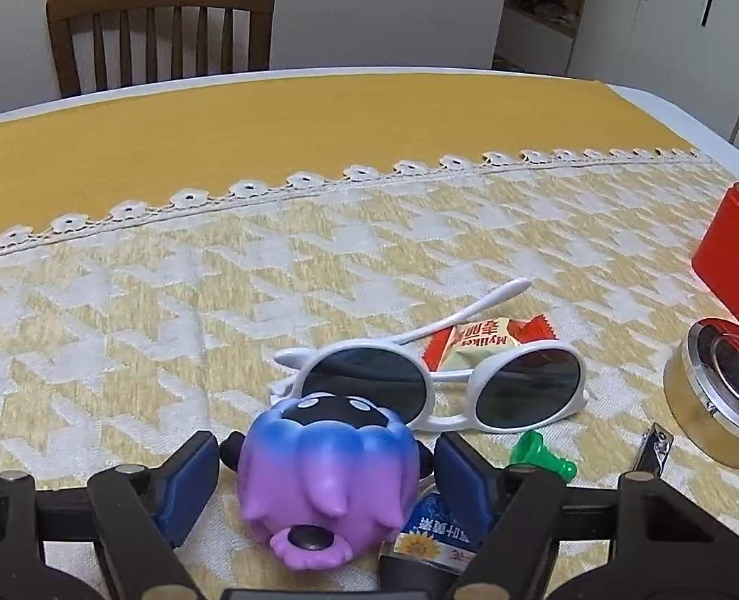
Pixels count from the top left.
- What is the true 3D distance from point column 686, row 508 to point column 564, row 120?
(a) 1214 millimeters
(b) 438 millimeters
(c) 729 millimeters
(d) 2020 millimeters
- (b) 438 millimeters
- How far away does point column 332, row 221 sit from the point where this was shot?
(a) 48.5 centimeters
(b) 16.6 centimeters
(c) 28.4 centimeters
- (c) 28.4 centimeters
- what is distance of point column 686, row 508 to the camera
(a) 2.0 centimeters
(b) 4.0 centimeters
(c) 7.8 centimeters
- (c) 7.8 centimeters
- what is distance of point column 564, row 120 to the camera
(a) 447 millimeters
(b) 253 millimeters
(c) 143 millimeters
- (a) 447 millimeters
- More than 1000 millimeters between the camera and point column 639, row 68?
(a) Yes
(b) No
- (a) Yes
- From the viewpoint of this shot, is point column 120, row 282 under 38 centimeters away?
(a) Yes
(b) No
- (a) Yes
